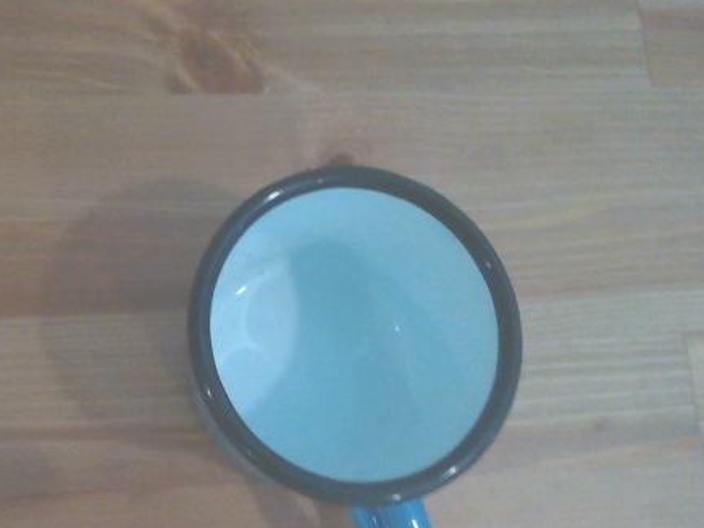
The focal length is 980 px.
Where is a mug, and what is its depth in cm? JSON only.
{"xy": [356, 330], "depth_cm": 32.7}
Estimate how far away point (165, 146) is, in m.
0.36
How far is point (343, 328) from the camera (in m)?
0.33
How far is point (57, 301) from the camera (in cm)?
34.1
